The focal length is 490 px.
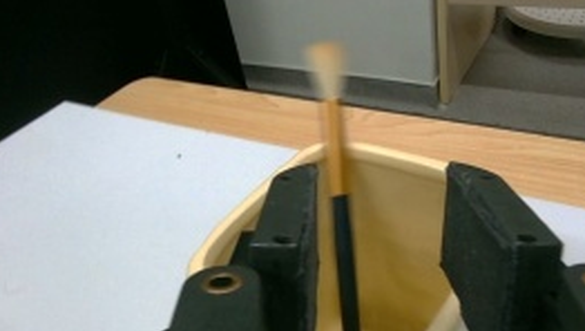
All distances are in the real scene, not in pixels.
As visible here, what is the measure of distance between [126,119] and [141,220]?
16.4 cm

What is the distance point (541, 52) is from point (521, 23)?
0.421 feet

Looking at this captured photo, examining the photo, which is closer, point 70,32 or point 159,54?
point 70,32

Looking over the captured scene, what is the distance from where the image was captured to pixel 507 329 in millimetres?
73

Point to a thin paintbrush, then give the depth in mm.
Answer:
(342, 231), 162 mm

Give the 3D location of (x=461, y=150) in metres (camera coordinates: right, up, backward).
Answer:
(0.131, 0.011, -0.366)

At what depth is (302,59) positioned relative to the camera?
168.3 cm

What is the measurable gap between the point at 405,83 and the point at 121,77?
882mm

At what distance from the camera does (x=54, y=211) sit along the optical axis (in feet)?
1.261

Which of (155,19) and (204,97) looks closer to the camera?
(204,97)

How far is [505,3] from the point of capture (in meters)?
1.244

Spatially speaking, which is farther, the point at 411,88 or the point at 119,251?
the point at 411,88

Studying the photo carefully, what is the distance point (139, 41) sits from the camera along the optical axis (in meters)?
1.546

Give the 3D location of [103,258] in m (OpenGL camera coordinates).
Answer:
(-0.122, -0.061, -0.329)

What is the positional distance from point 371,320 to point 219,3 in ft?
4.637

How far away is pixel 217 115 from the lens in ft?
1.620

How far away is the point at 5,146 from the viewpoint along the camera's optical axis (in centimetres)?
49.0

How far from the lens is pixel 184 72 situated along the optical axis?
1.605 m
